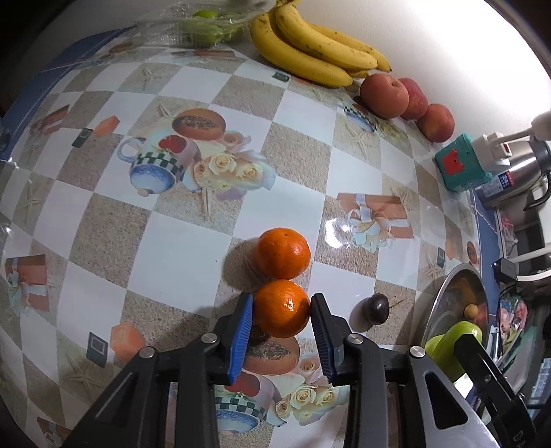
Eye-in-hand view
Find the depth of the small dark fruit seen at (377,308).
Options: 0.155 metres | 0.088 metres | 0.050 metres
0.155 metres
Next, the distance between the small dark fruit seen at (377,308) and the point at (215,346).
Options: 0.135 metres | 0.087 metres | 0.036 metres | 0.056 metres
0.135 metres
Estimate how far from the lens the point at (284,365) is.
Options: 0.143 metres | 0.080 metres | 0.257 metres
0.143 metres
How far would I have to move to get from the point at (284,365) to the point at (204,314) in a straight line?
Options: 0.129 metres | 0.072 metres
0.072 metres
What margin of depth does the point at (250,159) have over the point at (204,314)?
Options: 0.140 metres | 0.018 metres | 0.036 metres | 0.071 metres
0.036 metres
the depth at the point at (215,346)?
Options: 0.072 metres | 0.102 metres
0.072 metres
Which of the point at (357,155) or the point at (293,244) is the shorter distance from the camera?
Options: the point at (293,244) | the point at (357,155)
the point at (293,244)
How far is the point at (167,87) from where the picture was taken?
Options: 0.075 metres | 0.164 metres
0.164 metres
